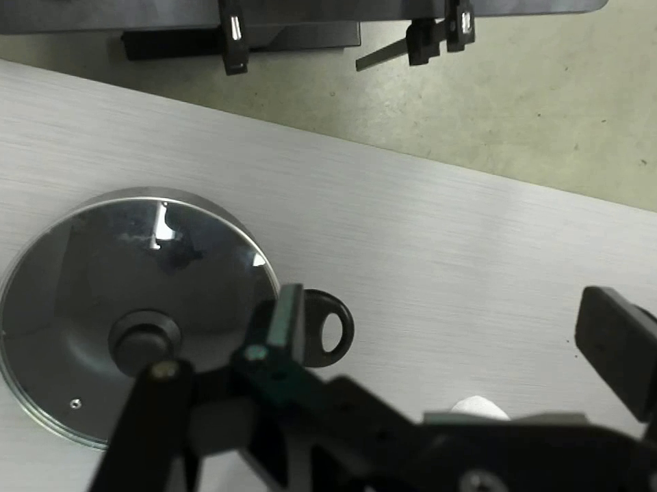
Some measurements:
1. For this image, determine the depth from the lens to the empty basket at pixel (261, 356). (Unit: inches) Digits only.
not in frame
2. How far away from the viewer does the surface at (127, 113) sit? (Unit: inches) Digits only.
20.4
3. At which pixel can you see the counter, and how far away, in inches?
(426, 226), 24.3 in
